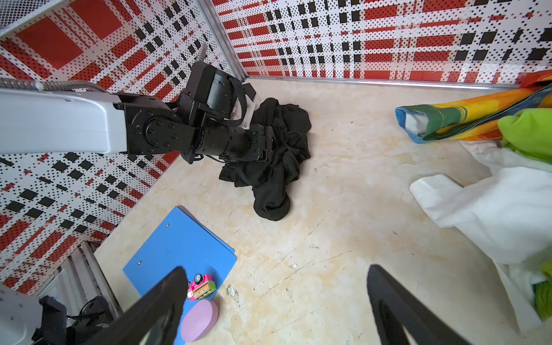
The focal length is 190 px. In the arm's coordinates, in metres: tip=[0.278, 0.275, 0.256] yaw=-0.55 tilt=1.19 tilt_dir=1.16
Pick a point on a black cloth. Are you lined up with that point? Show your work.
Black cloth: pixel (278, 185)
Where the gripper would land, going straight down: (332, 319)
Offset right in the picture ≈ -0.062 m
Offset up in the picture ≈ 0.197 m
Picture right, in the arm's axes = (cos(yaw), sin(yaw)) = (cos(-0.55), sin(-0.55)) = (0.853, -0.523)
Picture up, in the arm's axes = (-sin(yaw), cos(yaw)) = (0.523, 0.853)
Move = offset right * picture right + offset up * picture up = -0.062 * (0.853, -0.523) + 0.197 * (0.523, 0.853) = (0.050, 0.200) m
Target = tip + move = (0.278, 0.275) + (0.050, 0.200) = (0.328, 0.475) m
Distance to move = sqrt(0.050^2 + 0.200^2) = 0.206 m
Lined up (within 0.02 m)? 0.206 >= 0.02, so no
